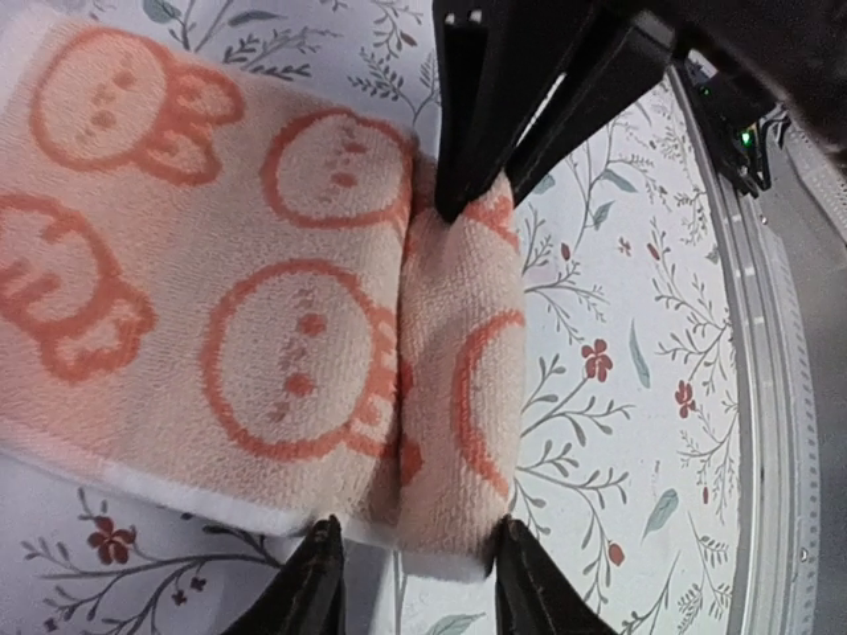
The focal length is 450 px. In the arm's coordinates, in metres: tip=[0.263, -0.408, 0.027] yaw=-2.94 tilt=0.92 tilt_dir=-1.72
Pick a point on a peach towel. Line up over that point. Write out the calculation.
Peach towel: pixel (221, 237)
Where the gripper would land: (421, 539)
Offset right in the image ~ -0.053 m
Offset up in the image ~ 0.072 m
Image right, in the arm's axes = (cos(yaw), sin(yaw)) = (cos(-2.94), sin(-2.94)) = (-0.980, -0.200)
Image up, in the arm's axes = (-sin(yaw), cos(yaw)) = (0.200, -0.980)
Move = offset right * image right + offset up * image up = -0.053 * (-0.980, -0.200) + 0.072 * (0.200, -0.980) = (0.066, -0.060) m
Target = tip + move = (0.263, -0.408) + (0.066, -0.060) = (0.329, -0.468) m
Distance to move = sqrt(0.066**2 + (-0.060)**2) = 0.089 m
Lined up before the move (within 0.02 m)? 0.089 >= 0.02, so no
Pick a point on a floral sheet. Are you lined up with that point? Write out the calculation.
Floral sheet: pixel (625, 488)
Where the gripper would land: (421, 539)
Offset right in the image ~ 0.099 m
Offset up in the image ~ 0.007 m
Image right, in the arm's axes = (cos(yaw), sin(yaw)) = (cos(-2.94), sin(-2.94)) = (-0.980, -0.200)
Image up, in the arm's axes = (-sin(yaw), cos(yaw)) = (0.200, -0.980)
Move = offset right * image right + offset up * image up = 0.099 * (-0.980, -0.200) + 0.007 * (0.200, -0.980) = (-0.096, -0.027) m
Target = tip + move = (0.263, -0.408) + (-0.096, -0.027) = (0.167, -0.435) m
Distance to move = sqrt((-0.096)**2 + (-0.027)**2) = 0.100 m
Lined up (within 0.02 m)? 0.100 >= 0.02, so no
